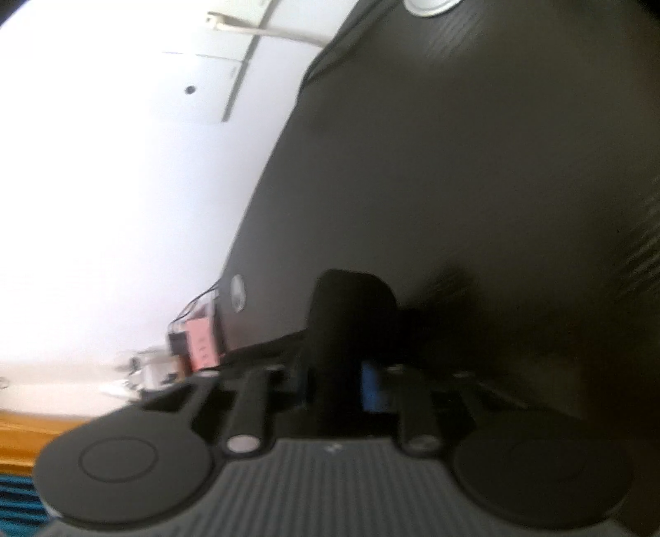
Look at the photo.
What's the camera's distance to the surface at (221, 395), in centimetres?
~7.8 cm
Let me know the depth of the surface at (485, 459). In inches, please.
~1.9 in
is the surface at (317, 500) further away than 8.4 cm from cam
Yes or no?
no
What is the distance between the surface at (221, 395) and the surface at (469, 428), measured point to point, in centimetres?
~6.6 cm
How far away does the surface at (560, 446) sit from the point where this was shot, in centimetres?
~4.6 cm
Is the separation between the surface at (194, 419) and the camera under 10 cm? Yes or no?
yes
